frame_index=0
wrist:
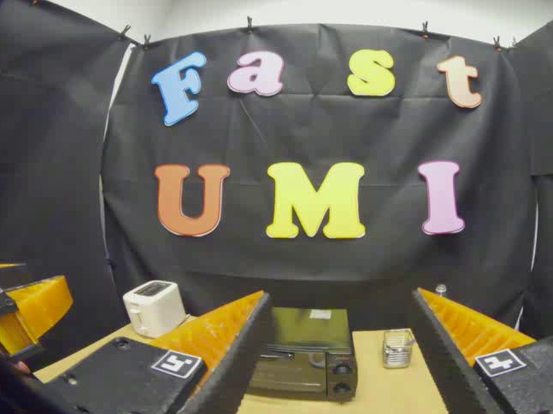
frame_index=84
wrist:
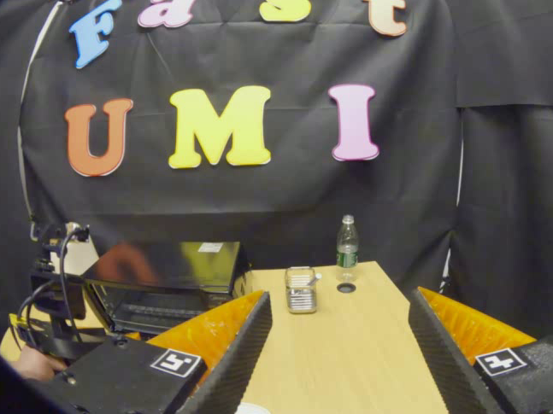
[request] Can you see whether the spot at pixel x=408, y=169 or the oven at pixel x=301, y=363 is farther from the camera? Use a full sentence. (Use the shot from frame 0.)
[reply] Between the oven at pixel x=301, y=363 and the spot at pixel x=408, y=169, the one that lies farther from the camera is the spot at pixel x=408, y=169.
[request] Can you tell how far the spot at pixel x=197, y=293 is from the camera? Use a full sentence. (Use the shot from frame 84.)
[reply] From the lens, the spot at pixel x=197, y=293 is about 45.0 cm away.
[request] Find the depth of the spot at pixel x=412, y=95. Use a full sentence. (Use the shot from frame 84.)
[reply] The range from the camera to the spot at pixel x=412, y=95 is 87.3 cm.
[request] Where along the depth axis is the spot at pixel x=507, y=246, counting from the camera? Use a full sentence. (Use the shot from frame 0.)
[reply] The camera sees the spot at pixel x=507, y=246 at a depth of 80.0 cm.
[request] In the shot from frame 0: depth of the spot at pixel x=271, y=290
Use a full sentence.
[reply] The spot at pixel x=271, y=290 is at a depth of 98.1 cm.
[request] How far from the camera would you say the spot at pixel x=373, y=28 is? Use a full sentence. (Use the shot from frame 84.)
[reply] Seen from the camera, the spot at pixel x=373, y=28 lies at a depth of 80.3 cm.
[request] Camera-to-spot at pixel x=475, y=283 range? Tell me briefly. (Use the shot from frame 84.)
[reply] The spot at pixel x=475, y=283 sits 84.3 cm from the camera.
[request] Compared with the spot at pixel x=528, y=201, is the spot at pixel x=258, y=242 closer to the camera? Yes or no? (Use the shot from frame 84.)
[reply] No
